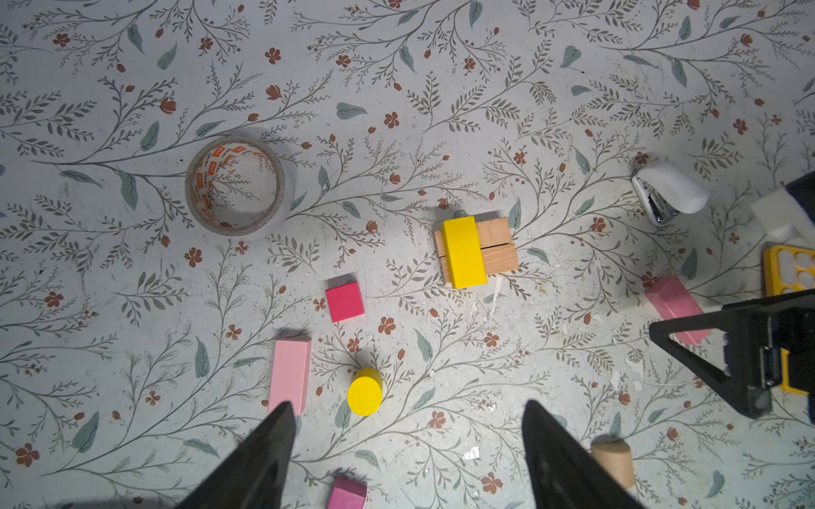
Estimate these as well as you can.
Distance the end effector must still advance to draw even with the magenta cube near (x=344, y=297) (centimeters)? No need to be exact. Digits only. 16
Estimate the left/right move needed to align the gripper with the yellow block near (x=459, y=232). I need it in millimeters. 51 right
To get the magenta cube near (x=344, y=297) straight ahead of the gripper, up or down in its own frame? down
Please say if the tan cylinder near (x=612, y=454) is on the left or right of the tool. right
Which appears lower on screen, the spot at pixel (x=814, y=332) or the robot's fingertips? the robot's fingertips
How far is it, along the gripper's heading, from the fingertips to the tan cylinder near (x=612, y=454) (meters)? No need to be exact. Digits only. 0.10
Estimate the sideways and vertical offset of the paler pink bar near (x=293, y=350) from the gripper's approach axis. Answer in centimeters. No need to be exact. 10 left, then 10 down
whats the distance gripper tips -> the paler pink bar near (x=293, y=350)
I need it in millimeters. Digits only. 198
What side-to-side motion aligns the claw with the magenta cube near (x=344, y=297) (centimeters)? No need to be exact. 6 left
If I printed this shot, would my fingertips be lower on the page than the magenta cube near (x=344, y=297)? yes
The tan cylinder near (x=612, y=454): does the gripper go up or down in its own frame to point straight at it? down
